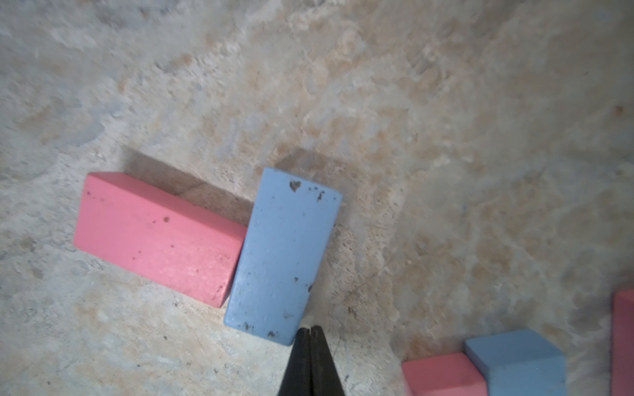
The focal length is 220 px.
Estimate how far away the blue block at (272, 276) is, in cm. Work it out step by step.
Real size ≈ 5.9 cm
Edge pixels: (254, 334), (304, 179)
Apparent size = √((304 - 254)² + (334 - 179)²) = 163 px
Distance from the camera = focal length × real size / apparent size = 220 × 5.9 / 163 = 8.0 cm
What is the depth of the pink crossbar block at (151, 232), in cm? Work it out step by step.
Real size ≈ 6.1 cm
Edge pixels: (80, 202), (234, 268)
Apparent size = √((234 - 80)² + (268 - 202)²) = 168 px
Distance from the camera = focal length × real size / apparent size = 220 × 6.1 / 168 = 8.0 cm
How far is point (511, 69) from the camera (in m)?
0.08
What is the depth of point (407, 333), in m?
0.10
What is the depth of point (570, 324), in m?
0.10
